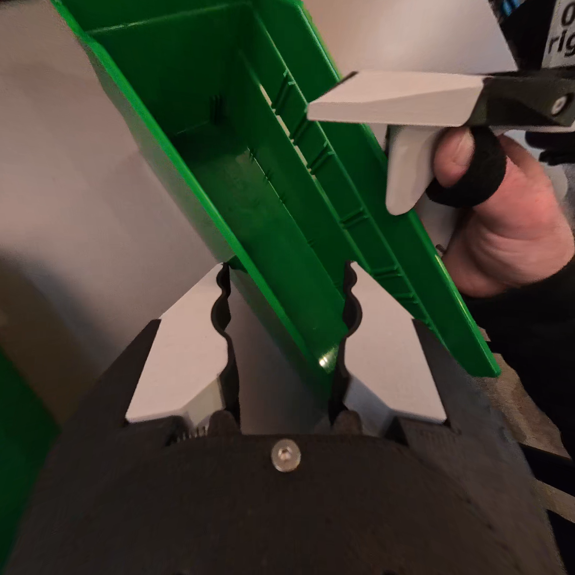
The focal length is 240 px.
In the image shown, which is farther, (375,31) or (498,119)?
(375,31)

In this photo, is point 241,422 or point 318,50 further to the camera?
point 241,422

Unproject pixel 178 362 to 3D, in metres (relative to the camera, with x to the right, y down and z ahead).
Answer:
(-0.033, 0.023, 0.073)

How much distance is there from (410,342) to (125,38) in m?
0.185

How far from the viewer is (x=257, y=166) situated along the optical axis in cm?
20.9

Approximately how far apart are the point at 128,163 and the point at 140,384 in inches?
7.17

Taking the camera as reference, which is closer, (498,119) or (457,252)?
(498,119)

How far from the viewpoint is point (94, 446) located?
54 mm

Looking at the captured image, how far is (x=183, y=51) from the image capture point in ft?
0.452

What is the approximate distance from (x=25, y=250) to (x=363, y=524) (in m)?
0.223

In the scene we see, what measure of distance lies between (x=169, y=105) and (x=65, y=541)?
20.9 centimetres

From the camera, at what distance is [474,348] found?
0.154 m

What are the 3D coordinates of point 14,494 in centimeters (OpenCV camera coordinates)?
(-11.2, 8.5, 9.9)

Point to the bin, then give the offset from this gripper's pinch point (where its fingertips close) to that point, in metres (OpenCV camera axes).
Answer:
(255, 174), offset (-0.028, -0.082, 0.057)

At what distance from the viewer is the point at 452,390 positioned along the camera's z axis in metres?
0.065

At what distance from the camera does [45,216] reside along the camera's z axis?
16.0cm

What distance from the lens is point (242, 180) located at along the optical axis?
0.204m

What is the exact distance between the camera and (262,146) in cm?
19.3
